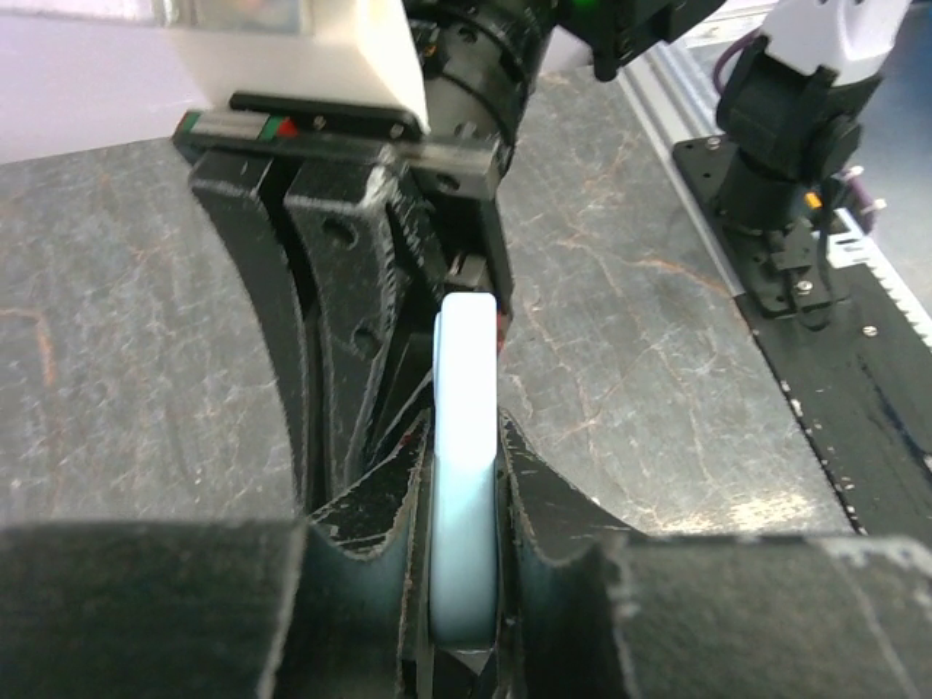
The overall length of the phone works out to 0.067 meters.
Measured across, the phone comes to 0.011 meters.
